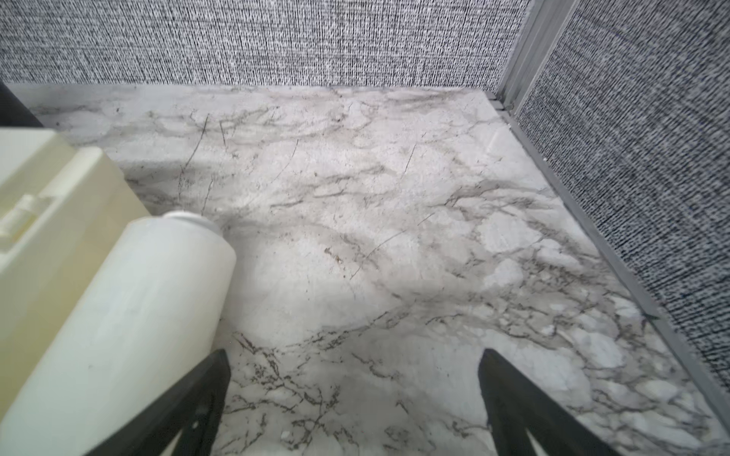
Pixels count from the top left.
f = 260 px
Looking at the point at x=347, y=263 and the point at x=400, y=407, the one further back is the point at x=347, y=263.
Looking at the point at x=342, y=268 and the point at x=607, y=222, the one further back is the point at x=607, y=222.
Looking at the point at x=419, y=296 and the point at x=604, y=149, the one further back is the point at x=604, y=149.
From the lens, the point at x=361, y=195 is about 252 millimeters away.
